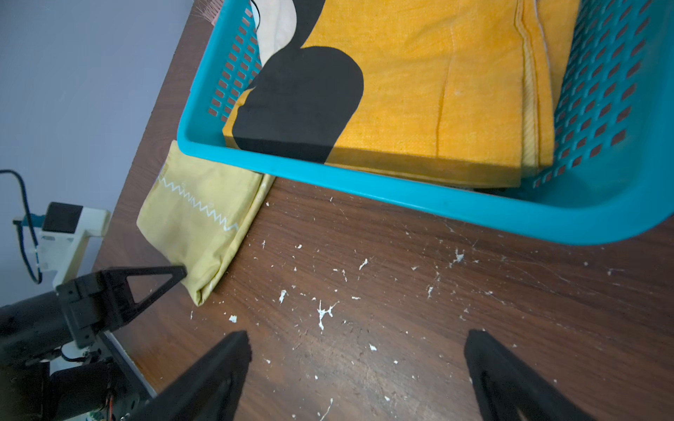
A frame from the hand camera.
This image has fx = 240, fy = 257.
the basket @ [602, 196] separation from fingertips (centimetres) = 12.7
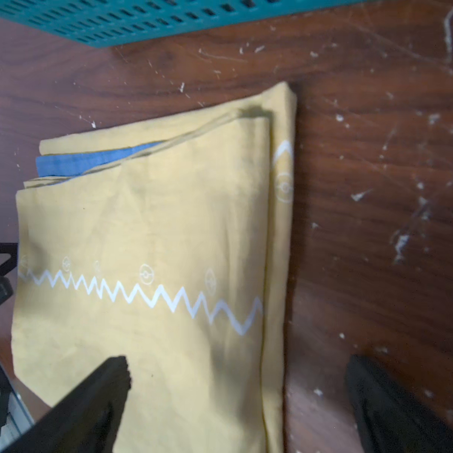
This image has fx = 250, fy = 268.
the basket @ [96, 22] separation from fingertips (centimetres) = 19.8
